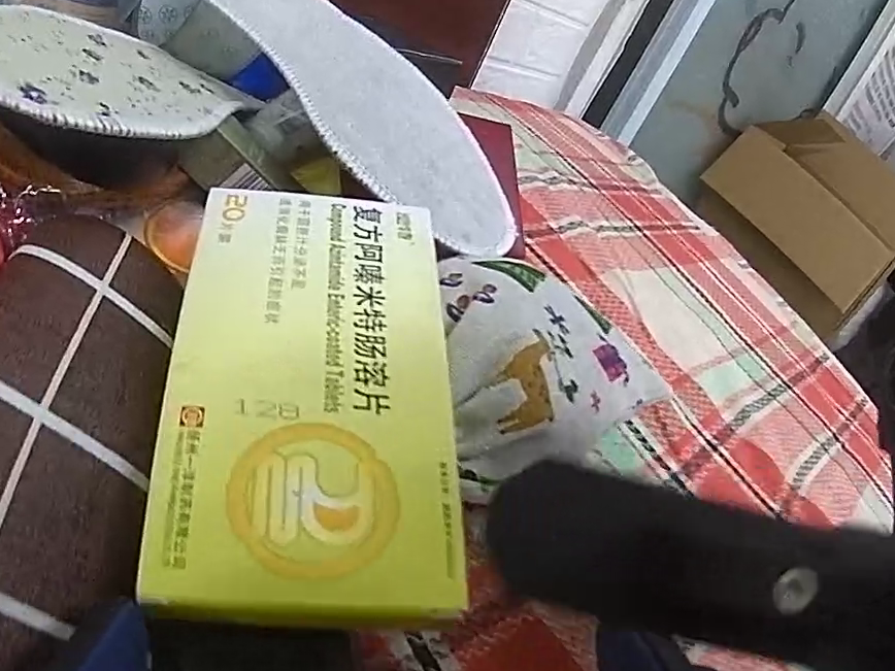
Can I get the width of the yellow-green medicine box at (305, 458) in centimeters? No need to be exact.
about 6 centimeters

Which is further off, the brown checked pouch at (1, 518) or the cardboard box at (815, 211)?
the cardboard box

